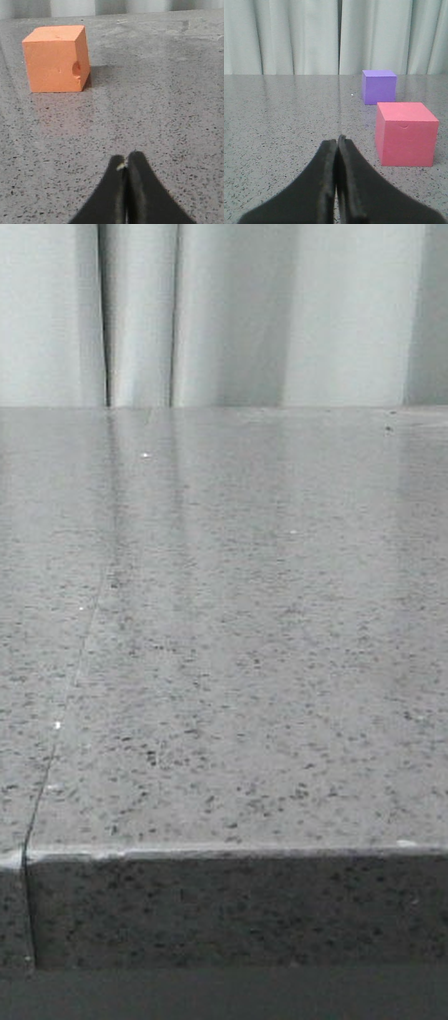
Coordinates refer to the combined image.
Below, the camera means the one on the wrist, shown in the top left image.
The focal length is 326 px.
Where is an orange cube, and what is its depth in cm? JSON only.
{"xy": [56, 58], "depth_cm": 36.0}
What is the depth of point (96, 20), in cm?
67.7
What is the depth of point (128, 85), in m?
0.386
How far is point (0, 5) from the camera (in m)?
0.708
